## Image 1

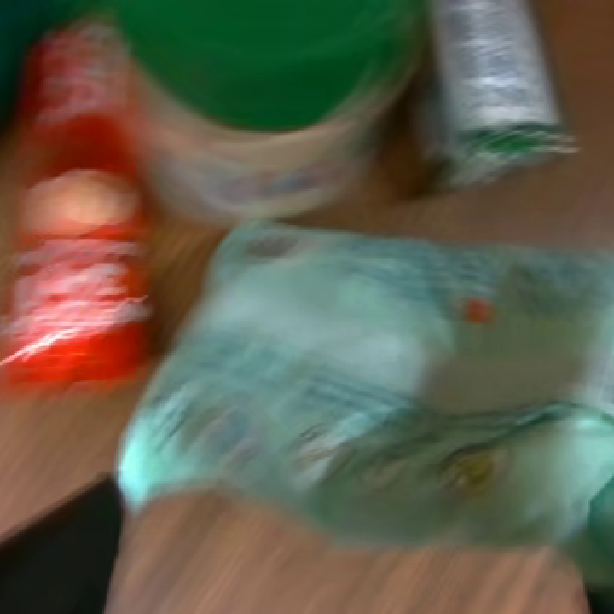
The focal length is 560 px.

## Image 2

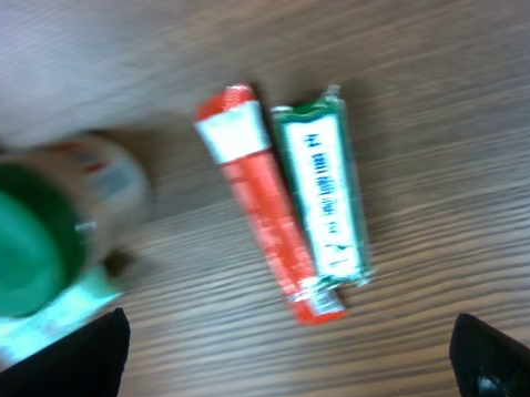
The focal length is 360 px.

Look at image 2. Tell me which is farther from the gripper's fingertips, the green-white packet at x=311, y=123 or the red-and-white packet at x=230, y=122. The red-and-white packet
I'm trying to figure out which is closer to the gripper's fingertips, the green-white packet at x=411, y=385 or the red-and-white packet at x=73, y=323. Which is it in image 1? The green-white packet
